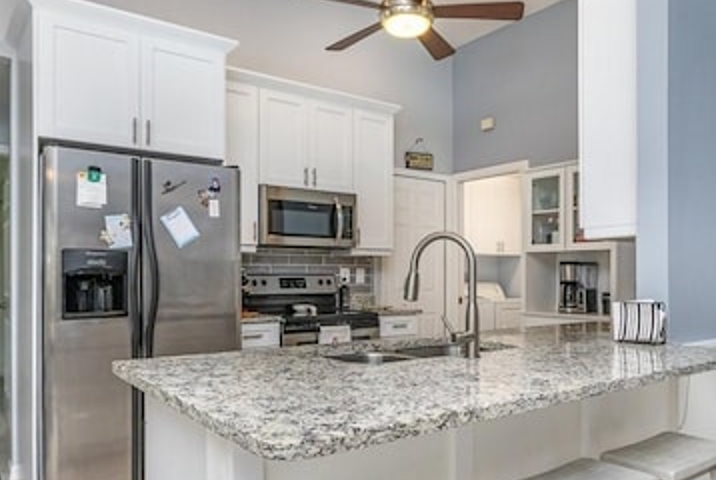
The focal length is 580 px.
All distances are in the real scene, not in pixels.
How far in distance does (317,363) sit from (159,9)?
3161 millimetres

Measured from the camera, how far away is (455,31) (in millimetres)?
5304

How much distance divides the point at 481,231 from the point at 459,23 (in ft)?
6.10

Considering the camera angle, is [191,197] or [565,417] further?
[191,197]

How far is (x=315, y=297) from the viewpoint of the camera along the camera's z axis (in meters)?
4.53

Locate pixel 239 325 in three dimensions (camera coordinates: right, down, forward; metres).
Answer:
(-0.64, 0.47, 3.20)

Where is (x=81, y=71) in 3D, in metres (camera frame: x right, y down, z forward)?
(-1.32, -0.80, 3.01)

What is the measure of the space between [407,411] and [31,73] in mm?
2774

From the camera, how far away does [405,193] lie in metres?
5.02

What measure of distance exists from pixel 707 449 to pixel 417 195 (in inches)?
143

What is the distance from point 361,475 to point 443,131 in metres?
4.52

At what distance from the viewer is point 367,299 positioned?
483cm

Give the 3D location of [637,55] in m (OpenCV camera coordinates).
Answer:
(1.11, -0.72, 2.29)

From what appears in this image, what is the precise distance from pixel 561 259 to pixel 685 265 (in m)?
2.47

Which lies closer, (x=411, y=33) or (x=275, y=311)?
(x=411, y=33)

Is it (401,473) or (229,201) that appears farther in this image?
(229,201)

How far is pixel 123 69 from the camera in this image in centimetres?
314

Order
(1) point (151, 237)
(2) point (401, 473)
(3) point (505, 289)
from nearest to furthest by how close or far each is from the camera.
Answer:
(2) point (401, 473), (1) point (151, 237), (3) point (505, 289)

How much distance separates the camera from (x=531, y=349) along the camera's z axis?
1.91 m

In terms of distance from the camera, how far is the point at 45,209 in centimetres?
279

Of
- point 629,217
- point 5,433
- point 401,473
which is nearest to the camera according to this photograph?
point 401,473

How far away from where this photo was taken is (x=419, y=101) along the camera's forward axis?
17.5 ft

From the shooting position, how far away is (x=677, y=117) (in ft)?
7.13
